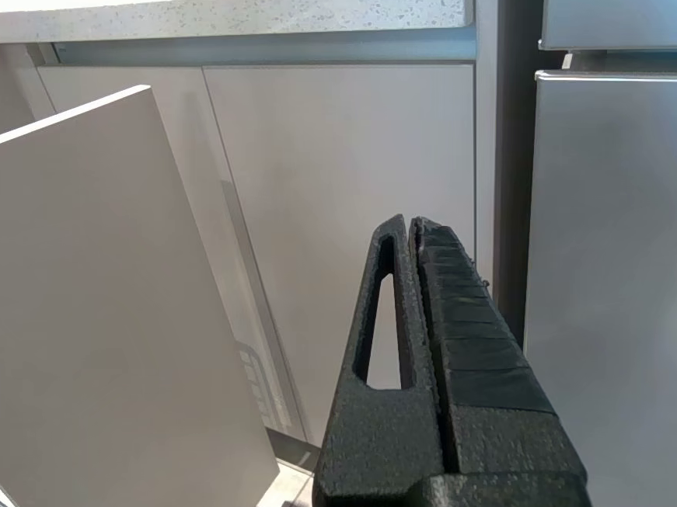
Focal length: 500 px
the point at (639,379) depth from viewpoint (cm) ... 38.7
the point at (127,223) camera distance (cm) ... 52.8
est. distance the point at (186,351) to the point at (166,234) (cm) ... 15.7
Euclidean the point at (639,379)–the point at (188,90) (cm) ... 55.1
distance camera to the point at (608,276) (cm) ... 36.0
